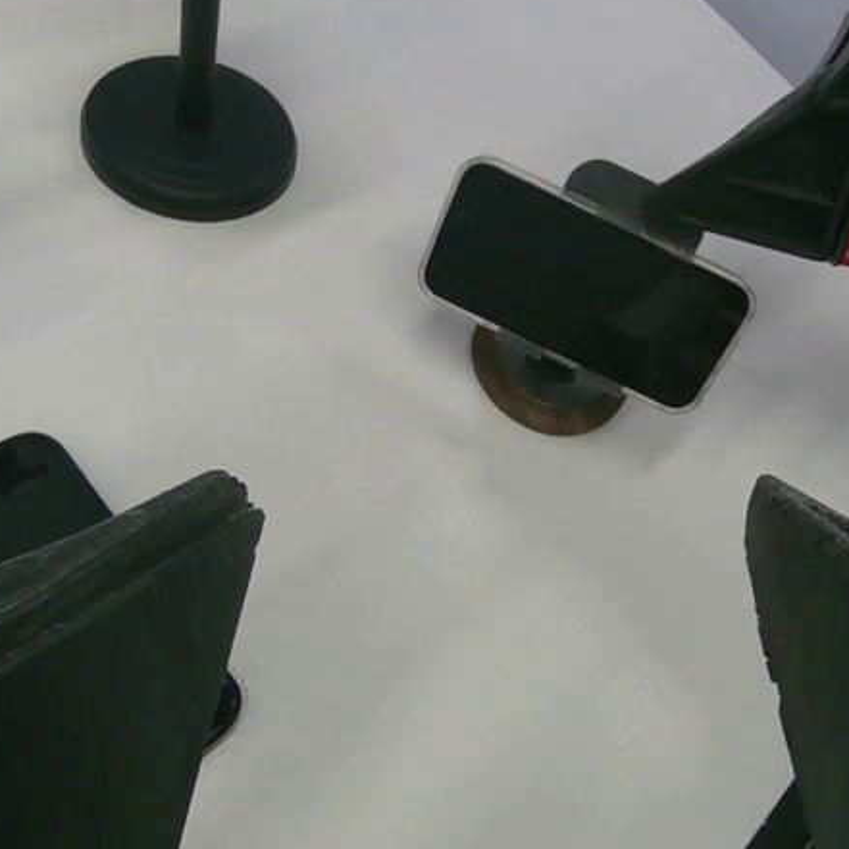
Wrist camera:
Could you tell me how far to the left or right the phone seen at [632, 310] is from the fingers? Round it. right by 0.05m
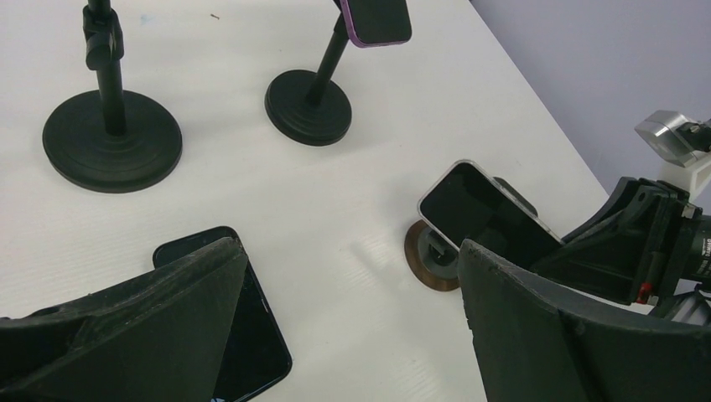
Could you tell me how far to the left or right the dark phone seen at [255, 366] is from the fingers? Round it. left by 0.08m
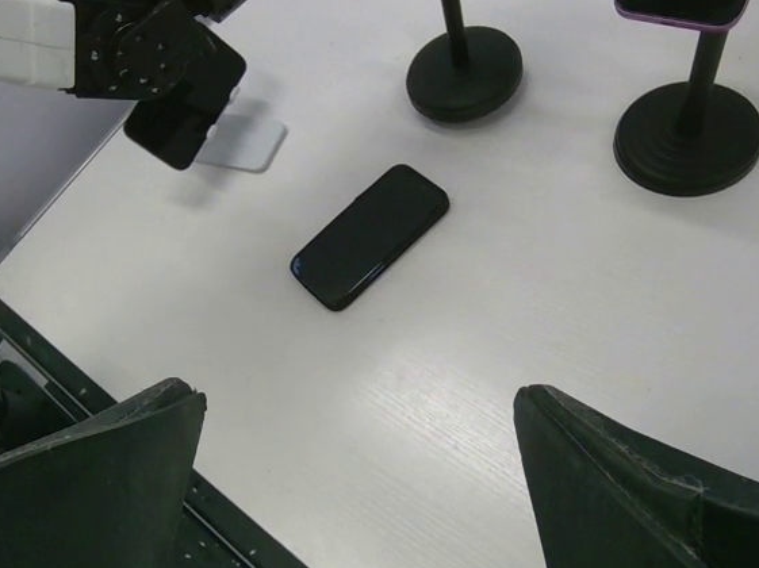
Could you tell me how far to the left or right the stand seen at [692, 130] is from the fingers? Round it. right by 0.27m
